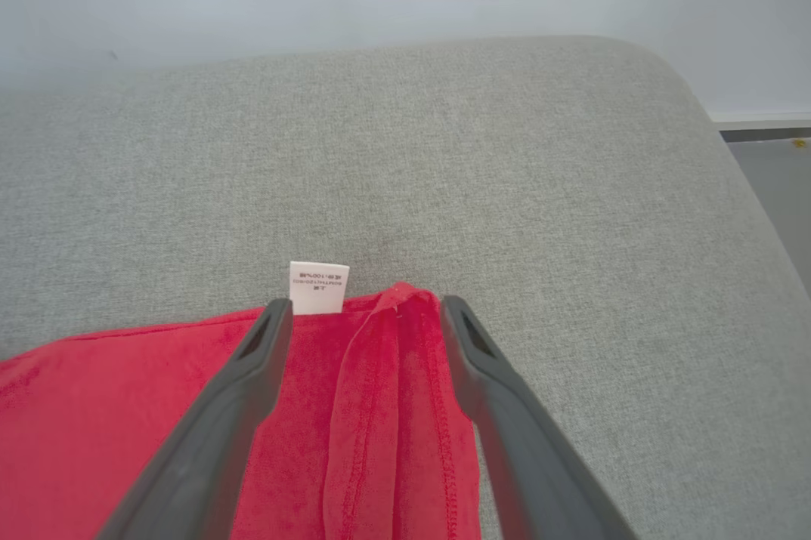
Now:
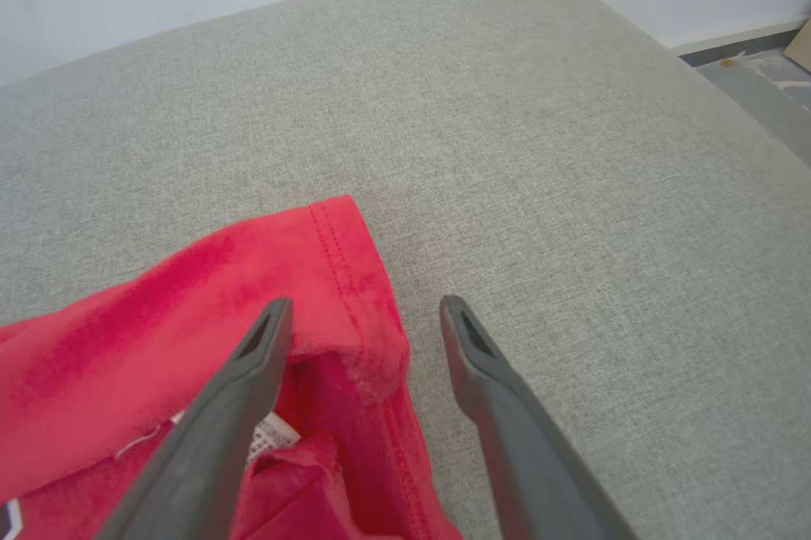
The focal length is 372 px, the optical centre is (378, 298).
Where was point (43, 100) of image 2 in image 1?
[122, 167]
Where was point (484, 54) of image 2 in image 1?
[609, 240]
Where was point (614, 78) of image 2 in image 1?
[727, 303]
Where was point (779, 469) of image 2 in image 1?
out of view
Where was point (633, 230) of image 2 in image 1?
[703, 512]
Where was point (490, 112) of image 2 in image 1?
[606, 333]
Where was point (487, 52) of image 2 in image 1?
[613, 238]
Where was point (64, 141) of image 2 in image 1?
[155, 252]
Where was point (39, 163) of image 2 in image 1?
[128, 279]
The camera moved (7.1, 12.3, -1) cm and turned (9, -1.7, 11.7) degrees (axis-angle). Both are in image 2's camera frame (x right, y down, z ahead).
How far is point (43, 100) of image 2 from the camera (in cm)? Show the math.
Same point in image 1: (122, 167)
Lens distortion: too large to triangulate
Estimated depth ≈ 24.1 cm
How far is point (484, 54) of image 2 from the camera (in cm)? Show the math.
Same point in image 1: (609, 240)
Lens distortion: small
Corrected for the turn = (609, 240) rotated by (-9, 1.7, -11.7) degrees = (609, 252)
Shift in y = 252 - 54 = 198 px
Pixels from centre = 252 - 298 = -46 px
Depth = (focal length * move down - pixels from centre * move ahead) / shift = (372 * 12.3 - (-46) * (-1)) / 198 = (4575.6 - 46) / 198 = 4529.6 / 198 = 22.9 cm
